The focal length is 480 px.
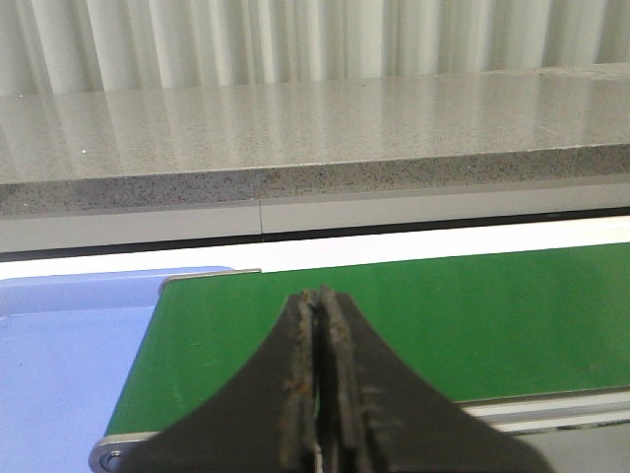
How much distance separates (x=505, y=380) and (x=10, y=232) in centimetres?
51.6

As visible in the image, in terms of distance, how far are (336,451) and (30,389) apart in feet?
1.197

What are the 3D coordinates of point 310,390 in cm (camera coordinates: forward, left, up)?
(7.1, 0.1, -2.5)

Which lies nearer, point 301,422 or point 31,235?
point 301,422

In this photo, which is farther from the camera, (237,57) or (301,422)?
(237,57)

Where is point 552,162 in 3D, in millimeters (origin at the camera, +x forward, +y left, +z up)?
(550, -266, 61)

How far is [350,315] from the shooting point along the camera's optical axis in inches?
3.86

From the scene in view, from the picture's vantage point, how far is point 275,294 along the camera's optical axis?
348mm

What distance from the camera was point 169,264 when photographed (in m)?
0.519

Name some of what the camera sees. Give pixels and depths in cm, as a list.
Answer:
- blue tray (59, 356): 39.3 cm
- green belt (472, 315): 31.9 cm

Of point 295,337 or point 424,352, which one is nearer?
point 295,337

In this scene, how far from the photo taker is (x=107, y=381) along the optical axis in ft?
1.205

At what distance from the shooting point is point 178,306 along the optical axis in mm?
338

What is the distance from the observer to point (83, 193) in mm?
521

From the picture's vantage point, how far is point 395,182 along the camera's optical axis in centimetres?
54.7

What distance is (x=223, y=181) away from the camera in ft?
1.737

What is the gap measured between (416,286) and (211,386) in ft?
0.526

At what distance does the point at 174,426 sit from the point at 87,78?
1.068 m
